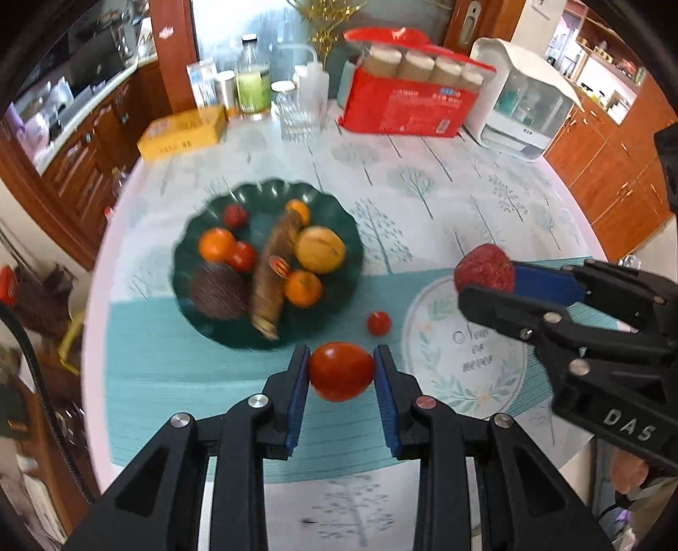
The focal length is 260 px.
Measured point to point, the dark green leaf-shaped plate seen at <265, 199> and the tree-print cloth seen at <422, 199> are 25cm apart.
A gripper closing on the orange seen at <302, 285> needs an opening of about 4cm.
